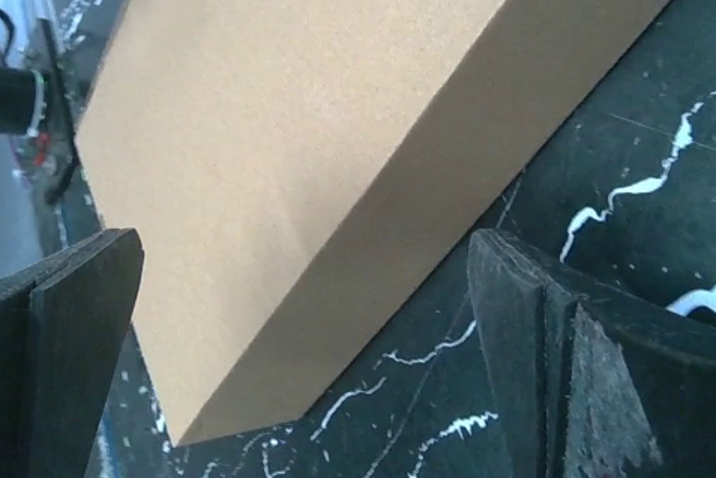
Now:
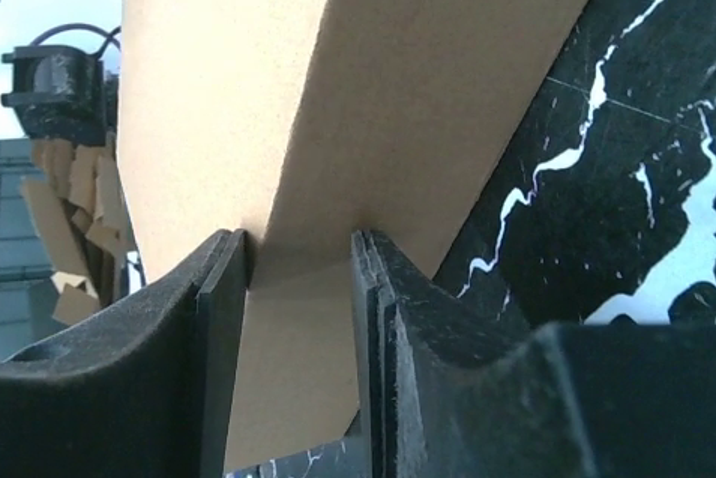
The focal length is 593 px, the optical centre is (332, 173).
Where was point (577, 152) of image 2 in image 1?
[659, 180]
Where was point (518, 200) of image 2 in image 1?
[590, 217]
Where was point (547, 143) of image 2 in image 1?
[626, 172]
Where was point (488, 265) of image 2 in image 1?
hidden
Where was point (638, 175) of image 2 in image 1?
out of view
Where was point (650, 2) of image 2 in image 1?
out of view
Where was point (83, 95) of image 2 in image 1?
out of view
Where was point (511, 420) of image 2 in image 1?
on the gripper
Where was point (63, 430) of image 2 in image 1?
on the gripper
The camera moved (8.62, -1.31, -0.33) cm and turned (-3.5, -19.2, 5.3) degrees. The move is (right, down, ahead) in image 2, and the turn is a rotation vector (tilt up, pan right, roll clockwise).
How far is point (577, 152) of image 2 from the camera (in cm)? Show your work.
Match in image 1: (659, 180)
Lens distortion: small
Without the rotation = (659, 180) rotated by (3.5, 19.2, -5.3) degrees = (991, 89)
Parallax in x = 991 - 577 = 414 px
Pixels from centre = 991 - 332 = 659 px
Depth = (focal length * move right - pixels from centre * move ahead) / parallax = (593 * 8.62 - 659 * (-0.33)) / 414 = (5111.66 - (-217.47)) / 414 = 5329.13 / 414 = 12.9 cm
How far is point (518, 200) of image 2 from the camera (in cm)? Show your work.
Match in image 1: (590, 217)
Lens distortion: small
Without the rotation = (590, 217) rotated by (3.5, 19.2, -5.3) degrees = (881, 146)
Parallax in x = 881 - 518 = 363 px
Pixels from centre = 881 - 332 = 549 px
Depth = (focal length * move right - pixels from centre * move ahead) / parallax = (593 * 8.62 - 549 * (-0.33)) / 363 = (5111.66 - (-181.17)) / 363 = 5292.83 / 363 = 14.6 cm
